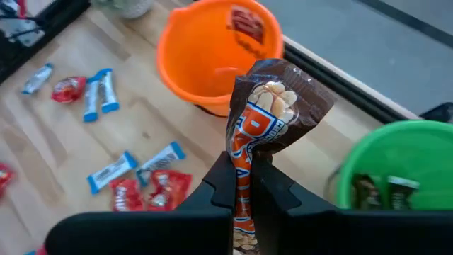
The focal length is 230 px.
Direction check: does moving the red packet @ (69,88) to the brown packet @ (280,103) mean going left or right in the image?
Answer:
Right.
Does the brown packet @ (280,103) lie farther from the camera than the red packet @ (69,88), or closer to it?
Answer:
Closer.
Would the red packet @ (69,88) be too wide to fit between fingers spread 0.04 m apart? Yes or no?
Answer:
Yes.
